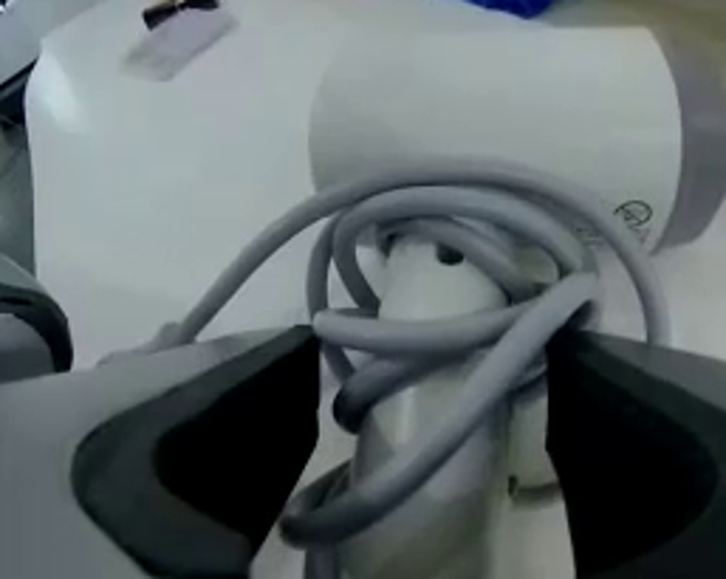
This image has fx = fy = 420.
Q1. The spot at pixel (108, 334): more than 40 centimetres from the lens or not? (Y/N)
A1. N

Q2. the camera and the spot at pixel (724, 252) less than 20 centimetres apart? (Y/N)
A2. Y

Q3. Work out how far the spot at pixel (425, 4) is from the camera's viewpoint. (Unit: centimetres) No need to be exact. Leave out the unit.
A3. 25

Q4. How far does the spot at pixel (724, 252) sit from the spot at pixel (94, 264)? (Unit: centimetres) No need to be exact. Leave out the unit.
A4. 28

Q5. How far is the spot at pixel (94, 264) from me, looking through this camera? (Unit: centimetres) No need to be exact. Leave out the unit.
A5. 21

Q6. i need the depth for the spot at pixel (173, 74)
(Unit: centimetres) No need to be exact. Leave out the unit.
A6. 28

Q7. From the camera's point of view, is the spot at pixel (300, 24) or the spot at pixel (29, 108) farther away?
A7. spot at pixel (29, 108)

